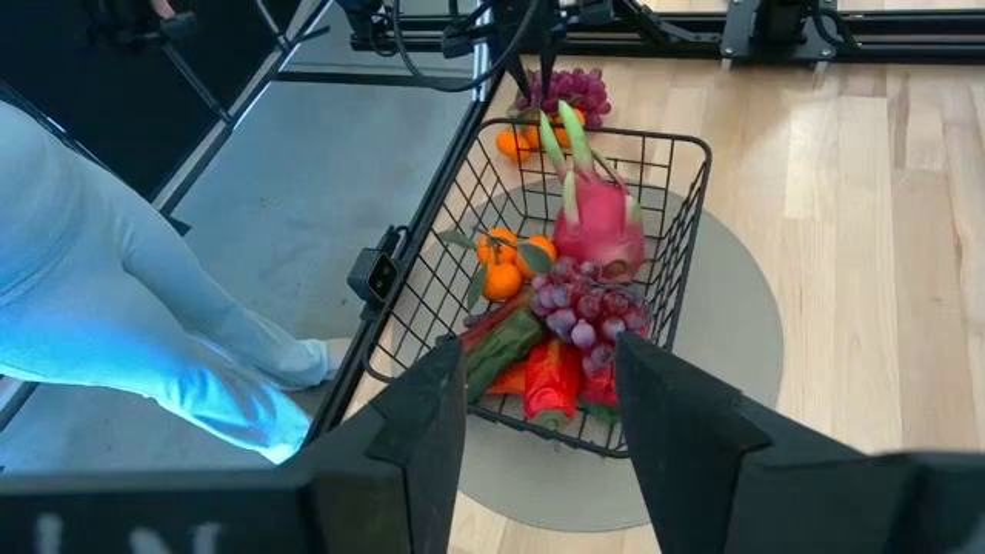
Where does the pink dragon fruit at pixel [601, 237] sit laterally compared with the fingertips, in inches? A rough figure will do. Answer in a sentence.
The lateral move that lines the hand up with the pink dragon fruit at pixel [601, 237] is 3 inches right.
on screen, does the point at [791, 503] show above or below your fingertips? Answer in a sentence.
The point at [791, 503] appears below the fingertips in the picture.
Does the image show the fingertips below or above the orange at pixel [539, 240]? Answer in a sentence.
The fingertips appear below the orange at pixel [539, 240] in the image.
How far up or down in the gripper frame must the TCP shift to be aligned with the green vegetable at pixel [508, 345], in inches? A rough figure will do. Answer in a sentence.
In the gripper frame, the vertical correction needed to align with the green vegetable at pixel [508, 345] is 6 inches down.
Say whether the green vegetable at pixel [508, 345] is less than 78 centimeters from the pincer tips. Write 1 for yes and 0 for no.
1
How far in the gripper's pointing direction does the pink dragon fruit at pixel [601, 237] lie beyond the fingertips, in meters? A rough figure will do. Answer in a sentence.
To be level with the pink dragon fruit at pixel [601, 237], the gripper must still advance 0.33 meters.
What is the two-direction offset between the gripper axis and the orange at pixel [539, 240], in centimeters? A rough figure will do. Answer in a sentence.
The alignment correction needed for the orange at pixel [539, 240] in the end effector's frame is 4 centimeters right and 8 centimeters down.
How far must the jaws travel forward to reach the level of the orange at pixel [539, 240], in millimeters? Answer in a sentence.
The remaining forward travel before the fingers are even with the orange at pixel [539, 240] is 361 millimeters.
